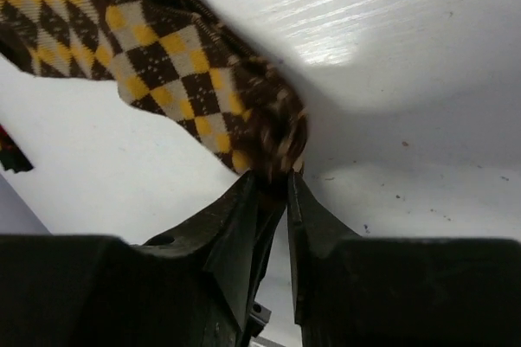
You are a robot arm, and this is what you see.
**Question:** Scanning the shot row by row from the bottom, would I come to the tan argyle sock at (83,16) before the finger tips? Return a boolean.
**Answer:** false

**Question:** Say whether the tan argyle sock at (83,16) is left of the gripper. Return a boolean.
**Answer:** true

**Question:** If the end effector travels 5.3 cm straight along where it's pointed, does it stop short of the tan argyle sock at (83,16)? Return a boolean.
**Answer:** true

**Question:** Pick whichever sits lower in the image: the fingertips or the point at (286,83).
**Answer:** the fingertips

